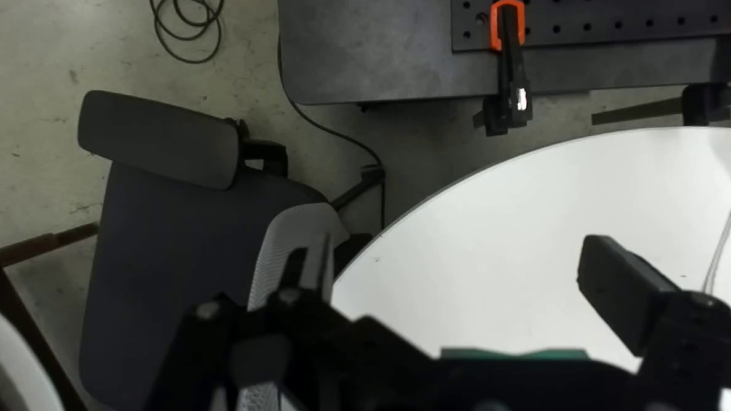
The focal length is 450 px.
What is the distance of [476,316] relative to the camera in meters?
0.493

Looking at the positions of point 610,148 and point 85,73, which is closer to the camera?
point 610,148

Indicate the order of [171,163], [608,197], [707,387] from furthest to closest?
[171,163]
[608,197]
[707,387]

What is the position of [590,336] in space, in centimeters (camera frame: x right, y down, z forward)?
(24.1, 14.0, 48.2)

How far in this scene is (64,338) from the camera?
1497mm

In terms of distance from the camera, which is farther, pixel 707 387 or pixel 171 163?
pixel 171 163

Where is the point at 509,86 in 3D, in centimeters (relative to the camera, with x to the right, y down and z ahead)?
(12.1, -10.0, 37.8)

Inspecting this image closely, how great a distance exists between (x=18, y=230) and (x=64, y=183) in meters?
0.230

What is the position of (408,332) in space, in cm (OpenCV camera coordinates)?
(4.8, 14.1, 50.4)

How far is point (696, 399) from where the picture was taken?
3.06 inches

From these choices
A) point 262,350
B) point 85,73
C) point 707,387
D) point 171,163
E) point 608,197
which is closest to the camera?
point 707,387

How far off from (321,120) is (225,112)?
0.974 feet

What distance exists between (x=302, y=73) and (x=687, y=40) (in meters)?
0.346

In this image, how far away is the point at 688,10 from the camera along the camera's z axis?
14.87 inches

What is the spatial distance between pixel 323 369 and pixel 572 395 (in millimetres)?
50

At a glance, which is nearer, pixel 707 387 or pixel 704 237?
pixel 707 387

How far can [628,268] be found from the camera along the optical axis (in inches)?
5.27

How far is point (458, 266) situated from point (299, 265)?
1.234 feet

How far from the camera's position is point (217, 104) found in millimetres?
1349

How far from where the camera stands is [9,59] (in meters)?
1.405

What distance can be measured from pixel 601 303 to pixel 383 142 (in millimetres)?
1160

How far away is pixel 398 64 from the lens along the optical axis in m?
0.421

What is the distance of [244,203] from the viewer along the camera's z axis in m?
0.803
